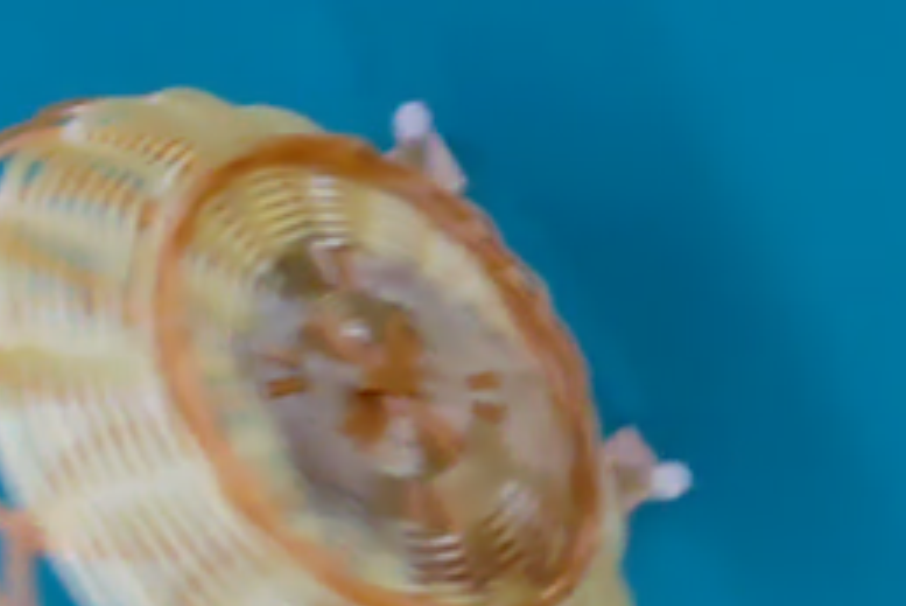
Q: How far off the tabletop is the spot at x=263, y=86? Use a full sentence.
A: Relative to the tabletop, the height of the spot at x=263, y=86 is 0.0 inches.
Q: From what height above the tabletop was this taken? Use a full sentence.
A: The camera is 19.4 inches above the tabletop.
